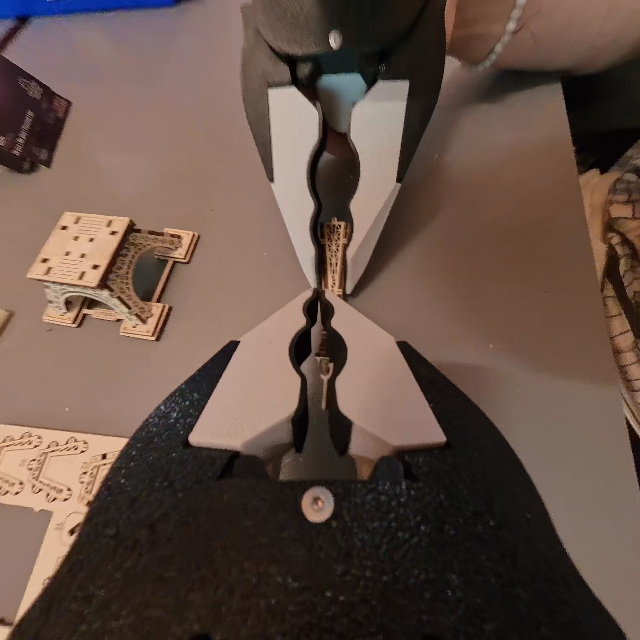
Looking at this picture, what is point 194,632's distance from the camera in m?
0.037

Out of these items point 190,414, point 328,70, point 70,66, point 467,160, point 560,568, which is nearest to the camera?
point 560,568

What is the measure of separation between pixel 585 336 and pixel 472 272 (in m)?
0.071

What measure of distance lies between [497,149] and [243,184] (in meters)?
0.200

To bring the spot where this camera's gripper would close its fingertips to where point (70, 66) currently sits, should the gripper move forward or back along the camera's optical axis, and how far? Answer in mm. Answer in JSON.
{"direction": "forward", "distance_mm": 135}

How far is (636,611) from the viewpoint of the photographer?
116mm

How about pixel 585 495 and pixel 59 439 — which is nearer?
pixel 585 495

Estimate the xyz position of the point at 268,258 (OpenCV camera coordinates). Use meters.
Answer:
(-0.037, -0.043, 0.191)

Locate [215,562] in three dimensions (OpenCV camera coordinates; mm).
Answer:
(-17, 39, 43)

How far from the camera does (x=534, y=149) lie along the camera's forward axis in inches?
8.11

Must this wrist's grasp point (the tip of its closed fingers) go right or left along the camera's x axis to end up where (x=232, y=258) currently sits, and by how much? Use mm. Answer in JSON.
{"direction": "left", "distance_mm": 63}

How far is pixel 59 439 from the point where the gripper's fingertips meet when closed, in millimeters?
173

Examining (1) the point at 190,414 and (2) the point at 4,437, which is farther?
(2) the point at 4,437

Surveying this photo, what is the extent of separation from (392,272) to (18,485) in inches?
9.84

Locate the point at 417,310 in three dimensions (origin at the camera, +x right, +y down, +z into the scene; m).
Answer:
(0.062, -0.006, 0.170)

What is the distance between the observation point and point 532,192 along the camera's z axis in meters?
0.193

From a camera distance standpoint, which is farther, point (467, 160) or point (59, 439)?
point (467, 160)

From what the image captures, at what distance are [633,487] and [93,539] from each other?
0.215 metres

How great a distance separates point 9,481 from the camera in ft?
0.491

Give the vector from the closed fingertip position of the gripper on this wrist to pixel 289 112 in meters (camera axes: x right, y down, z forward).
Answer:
(-0.015, -0.087, -0.021)

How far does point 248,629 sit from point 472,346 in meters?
0.161

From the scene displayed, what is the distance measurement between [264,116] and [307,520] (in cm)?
16.4

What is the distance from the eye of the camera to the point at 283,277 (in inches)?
7.28

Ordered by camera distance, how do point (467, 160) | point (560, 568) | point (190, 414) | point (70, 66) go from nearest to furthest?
1. point (560, 568)
2. point (190, 414)
3. point (467, 160)
4. point (70, 66)

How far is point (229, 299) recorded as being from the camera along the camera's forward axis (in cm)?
18.2

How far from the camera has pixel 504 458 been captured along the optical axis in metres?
0.062

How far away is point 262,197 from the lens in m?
0.210
